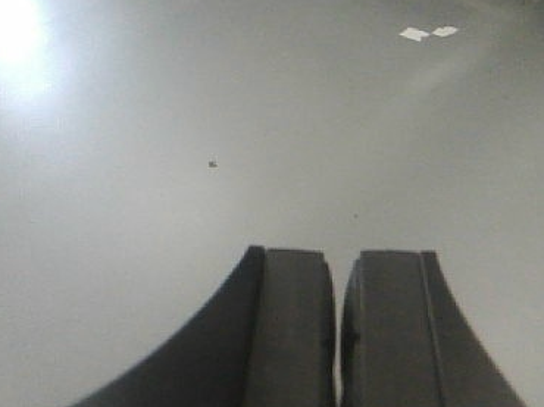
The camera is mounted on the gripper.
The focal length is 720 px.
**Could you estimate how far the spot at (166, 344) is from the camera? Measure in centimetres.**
10.1 centimetres

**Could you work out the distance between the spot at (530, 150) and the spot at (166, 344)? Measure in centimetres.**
144.2 centimetres

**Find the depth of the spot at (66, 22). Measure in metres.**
2.151 metres

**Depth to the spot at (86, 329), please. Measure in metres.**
1.258 metres

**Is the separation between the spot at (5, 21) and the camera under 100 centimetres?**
No

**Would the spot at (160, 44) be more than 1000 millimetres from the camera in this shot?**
Yes

